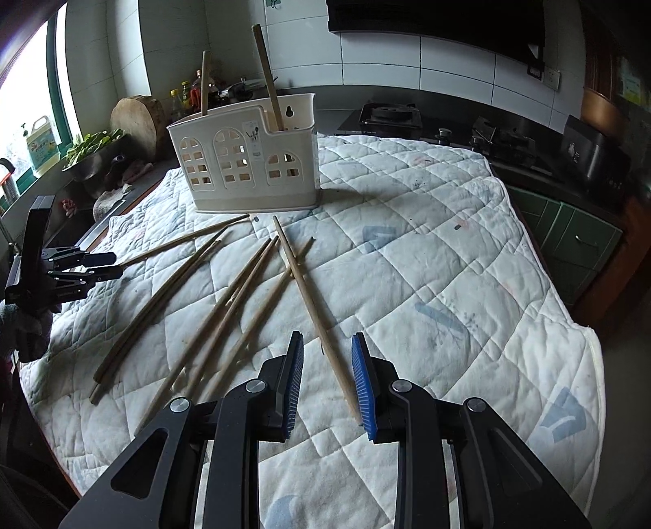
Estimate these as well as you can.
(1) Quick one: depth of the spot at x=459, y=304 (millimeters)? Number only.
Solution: 201
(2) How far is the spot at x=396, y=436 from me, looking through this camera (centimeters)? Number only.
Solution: 6.4
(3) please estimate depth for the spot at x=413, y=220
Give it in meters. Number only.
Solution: 0.287
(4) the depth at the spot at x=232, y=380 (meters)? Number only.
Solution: 0.168
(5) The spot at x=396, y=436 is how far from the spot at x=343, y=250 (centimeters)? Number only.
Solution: 20.8
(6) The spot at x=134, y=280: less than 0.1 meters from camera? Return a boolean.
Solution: false
